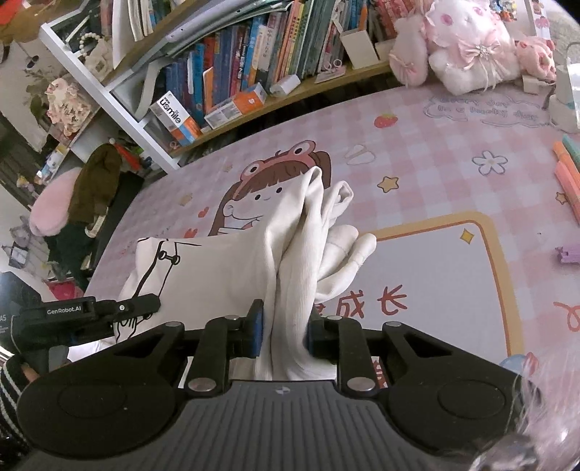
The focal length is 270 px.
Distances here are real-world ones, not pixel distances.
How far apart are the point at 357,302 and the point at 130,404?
0.204 meters

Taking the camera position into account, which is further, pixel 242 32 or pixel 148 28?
pixel 242 32

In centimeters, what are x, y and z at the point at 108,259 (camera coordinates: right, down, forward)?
(-45.2, 5.1, 60.5)

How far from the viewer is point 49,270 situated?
0.777 metres

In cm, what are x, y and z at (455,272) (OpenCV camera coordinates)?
(14.6, 2.7, 19.0)

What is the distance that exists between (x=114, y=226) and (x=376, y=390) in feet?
2.765

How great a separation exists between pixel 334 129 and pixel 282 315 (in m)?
0.371

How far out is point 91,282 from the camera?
59.1cm

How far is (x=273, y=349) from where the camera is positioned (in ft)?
0.378

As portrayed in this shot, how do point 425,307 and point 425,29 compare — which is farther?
point 425,29

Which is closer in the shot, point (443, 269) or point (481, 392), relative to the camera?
point (481, 392)

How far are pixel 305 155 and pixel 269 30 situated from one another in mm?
313

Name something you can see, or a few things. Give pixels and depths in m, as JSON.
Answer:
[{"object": "mat", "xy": [453, 174], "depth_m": 0.243}]

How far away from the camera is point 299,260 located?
124 millimetres

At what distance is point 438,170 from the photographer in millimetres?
256

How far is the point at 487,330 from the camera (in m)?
0.150

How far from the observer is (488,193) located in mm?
207

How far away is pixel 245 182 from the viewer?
444mm
